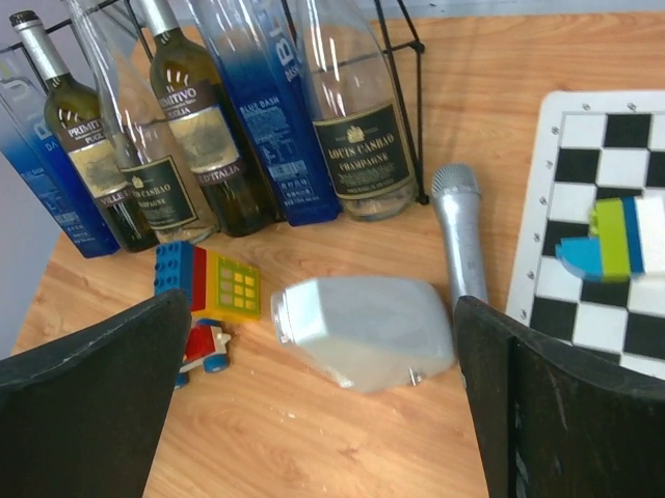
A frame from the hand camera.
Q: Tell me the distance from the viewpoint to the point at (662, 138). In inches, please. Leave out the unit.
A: 15.5
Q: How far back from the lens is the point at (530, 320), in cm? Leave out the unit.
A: 40.3
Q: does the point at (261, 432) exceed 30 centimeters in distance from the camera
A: yes
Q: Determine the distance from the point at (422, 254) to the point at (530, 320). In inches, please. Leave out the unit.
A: 4.8
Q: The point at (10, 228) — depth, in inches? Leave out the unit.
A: 28.8
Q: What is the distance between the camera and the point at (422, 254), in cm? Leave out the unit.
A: 46.4
